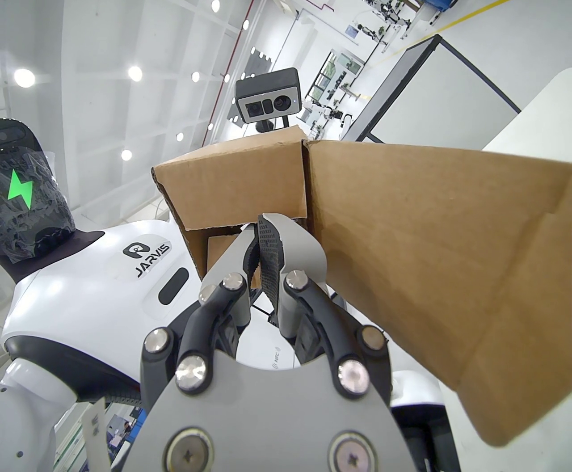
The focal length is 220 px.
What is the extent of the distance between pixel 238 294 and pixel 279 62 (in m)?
7.723

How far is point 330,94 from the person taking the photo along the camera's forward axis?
19.021 feet

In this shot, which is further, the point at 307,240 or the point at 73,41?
the point at 73,41

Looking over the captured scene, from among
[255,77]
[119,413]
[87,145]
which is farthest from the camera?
[119,413]

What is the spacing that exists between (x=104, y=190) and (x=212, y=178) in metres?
5.755

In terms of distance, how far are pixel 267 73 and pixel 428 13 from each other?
584.2 centimetres

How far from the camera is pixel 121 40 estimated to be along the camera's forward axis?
11.485 feet

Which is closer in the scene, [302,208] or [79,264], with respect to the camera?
[302,208]

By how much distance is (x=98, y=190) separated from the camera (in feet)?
14.504

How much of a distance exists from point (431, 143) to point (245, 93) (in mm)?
908

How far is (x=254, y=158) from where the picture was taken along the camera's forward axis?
112mm

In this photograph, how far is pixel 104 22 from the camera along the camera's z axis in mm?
3135

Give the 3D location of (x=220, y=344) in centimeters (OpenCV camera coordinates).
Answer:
(-1.9, 3.9, 7.4)

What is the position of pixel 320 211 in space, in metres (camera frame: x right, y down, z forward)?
(0.025, -0.010, 0.120)

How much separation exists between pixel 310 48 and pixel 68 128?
19.395 feet

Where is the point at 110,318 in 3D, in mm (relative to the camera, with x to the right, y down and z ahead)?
(-208, 111, 268)

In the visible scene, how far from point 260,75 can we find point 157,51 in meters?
5.801

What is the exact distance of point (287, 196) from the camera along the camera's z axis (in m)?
0.119

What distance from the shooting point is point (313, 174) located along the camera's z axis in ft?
0.377

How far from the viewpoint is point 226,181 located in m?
0.116

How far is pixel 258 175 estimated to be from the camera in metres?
0.115

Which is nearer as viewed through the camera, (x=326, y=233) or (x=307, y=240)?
(x=307, y=240)

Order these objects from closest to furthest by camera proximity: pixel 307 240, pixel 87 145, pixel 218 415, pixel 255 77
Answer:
pixel 218 415 → pixel 307 240 → pixel 255 77 → pixel 87 145
